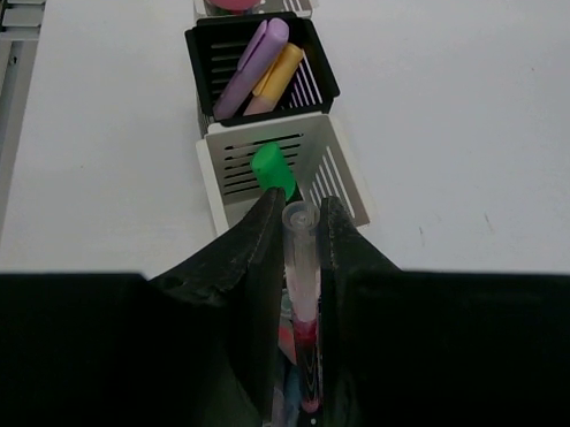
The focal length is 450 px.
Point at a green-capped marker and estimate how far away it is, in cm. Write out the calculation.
Position in the image: (271, 168)
Edges: (259, 184), (289, 169)
Span in the image = √((289 - 259)² + (184 - 169)²) = 34 px
Actual span ≈ 2.1 cm
Depth = focal length × actual span / span in the image = 450 × 2.1 / 34 = 27.8 cm
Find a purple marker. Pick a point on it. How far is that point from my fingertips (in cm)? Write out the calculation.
Where the fingertips would meet: at (302, 205), depth ≈ 14.9 cm
Purple marker: at (268, 40), depth ≈ 29.7 cm
Forward = object depth - fingertip depth = 29.7 - 14.9 = 14.8 cm
Right of the fingertips ≈ -2.8 cm
Down from the fingertips ≈ -9.2 cm
Straight-line distance = √(forward² + right² + down²) = √(14.8² + (-2.8)² + (-9.2)²) = 17.6 cm
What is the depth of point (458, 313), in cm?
3.2
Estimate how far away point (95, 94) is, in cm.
37.3
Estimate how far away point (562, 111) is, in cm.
47.3
